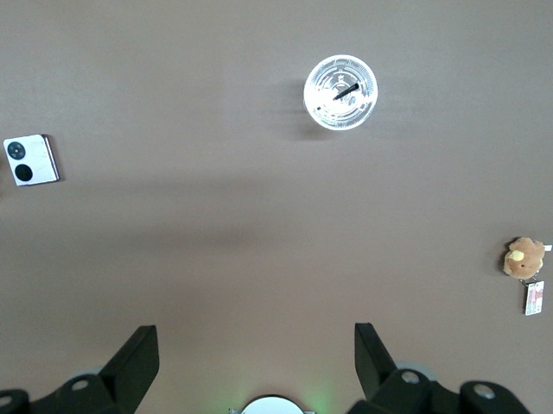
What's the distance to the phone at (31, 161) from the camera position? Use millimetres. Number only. 608
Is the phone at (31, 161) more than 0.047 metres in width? Yes
